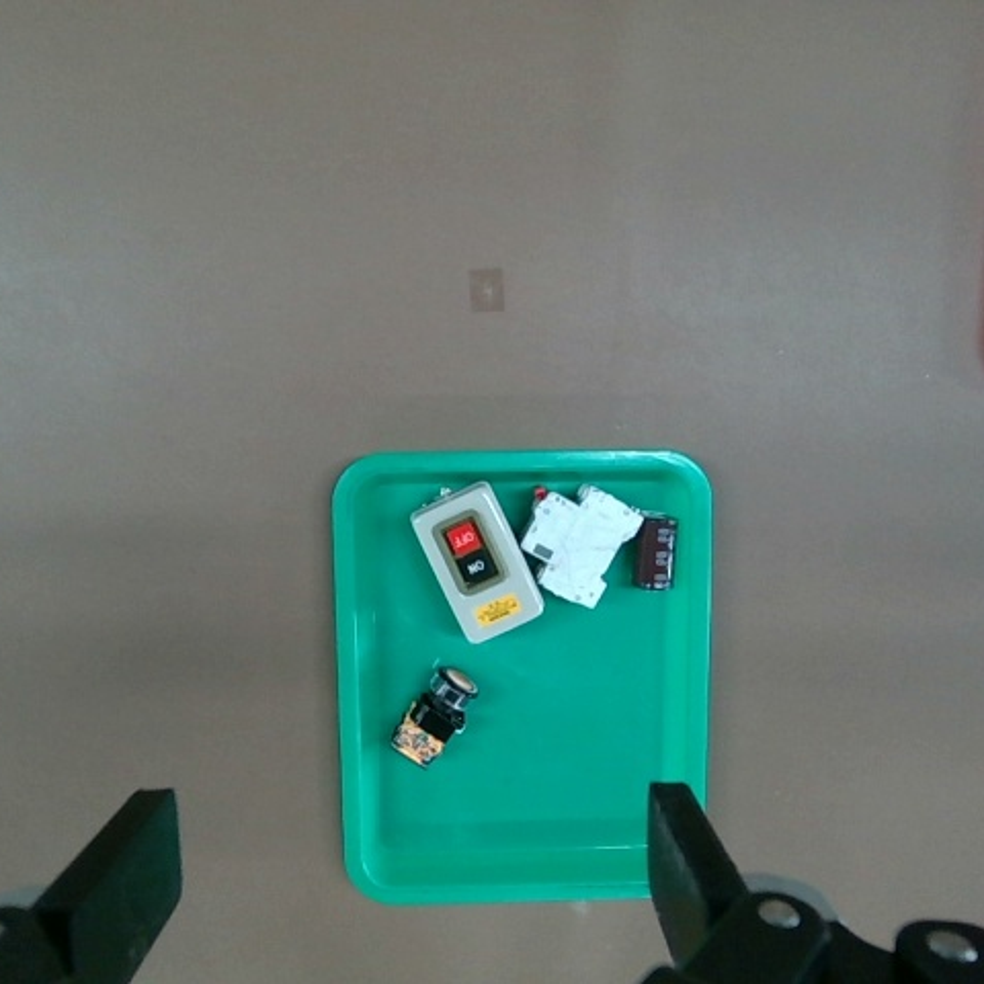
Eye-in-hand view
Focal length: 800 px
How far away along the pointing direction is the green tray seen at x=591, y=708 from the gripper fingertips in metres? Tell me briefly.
Roughly 0.418m.
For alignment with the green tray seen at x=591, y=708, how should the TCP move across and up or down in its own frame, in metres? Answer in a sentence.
The gripper should go 0.102m to the right and 0.130m down.
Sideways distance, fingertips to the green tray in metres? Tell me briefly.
For the green tray: 0.102m to the right.
